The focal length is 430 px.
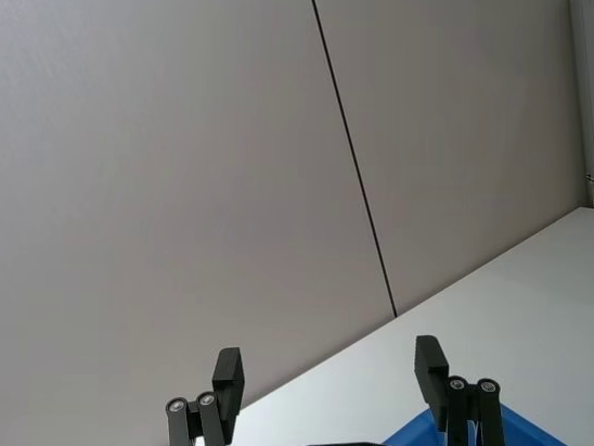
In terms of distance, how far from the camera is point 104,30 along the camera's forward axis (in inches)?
15.77

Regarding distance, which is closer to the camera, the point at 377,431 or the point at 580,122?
the point at 377,431

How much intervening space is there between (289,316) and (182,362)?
136mm

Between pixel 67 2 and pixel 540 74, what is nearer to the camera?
pixel 67 2

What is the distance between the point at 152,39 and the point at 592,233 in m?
0.669

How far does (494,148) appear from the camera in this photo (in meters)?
0.626

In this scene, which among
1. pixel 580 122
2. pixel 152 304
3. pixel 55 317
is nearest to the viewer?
pixel 55 317

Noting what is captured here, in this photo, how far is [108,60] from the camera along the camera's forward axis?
406 mm

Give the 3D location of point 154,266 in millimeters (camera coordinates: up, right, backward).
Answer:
(-46, -151, -456)

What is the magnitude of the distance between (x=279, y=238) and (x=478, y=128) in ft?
1.104

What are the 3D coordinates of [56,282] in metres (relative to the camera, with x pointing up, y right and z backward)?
(-0.058, -0.233, -0.419)

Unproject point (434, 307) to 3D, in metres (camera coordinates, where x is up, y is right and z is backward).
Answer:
(-0.116, 0.189, -0.586)

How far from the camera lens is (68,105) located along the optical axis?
400 mm

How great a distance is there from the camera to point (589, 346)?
17.53 inches

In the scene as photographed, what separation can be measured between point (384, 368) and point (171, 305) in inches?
10.01

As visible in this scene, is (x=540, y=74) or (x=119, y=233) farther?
(x=540, y=74)

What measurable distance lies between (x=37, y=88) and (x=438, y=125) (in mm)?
471

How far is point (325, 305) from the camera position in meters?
0.555

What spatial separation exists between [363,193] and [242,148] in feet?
0.568

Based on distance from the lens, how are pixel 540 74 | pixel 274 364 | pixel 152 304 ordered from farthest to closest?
1. pixel 540 74
2. pixel 274 364
3. pixel 152 304

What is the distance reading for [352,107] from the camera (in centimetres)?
52.2

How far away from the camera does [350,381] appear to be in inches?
19.65

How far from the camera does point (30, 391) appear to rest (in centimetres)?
42.1
